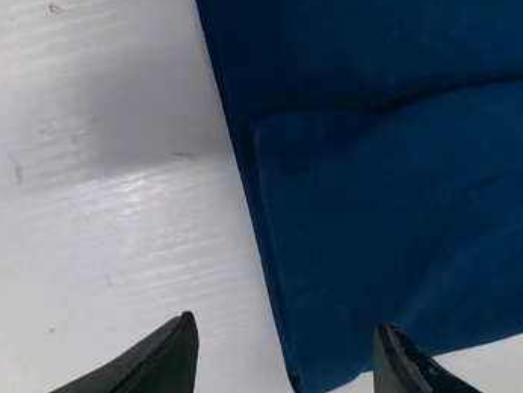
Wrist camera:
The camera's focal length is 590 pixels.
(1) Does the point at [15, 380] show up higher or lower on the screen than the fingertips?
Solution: lower
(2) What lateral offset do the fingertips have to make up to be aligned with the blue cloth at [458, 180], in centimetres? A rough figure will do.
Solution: 6 centimetres right
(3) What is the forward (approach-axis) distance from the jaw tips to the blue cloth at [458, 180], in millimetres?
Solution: 89 millimetres
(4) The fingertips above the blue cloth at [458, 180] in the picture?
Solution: no
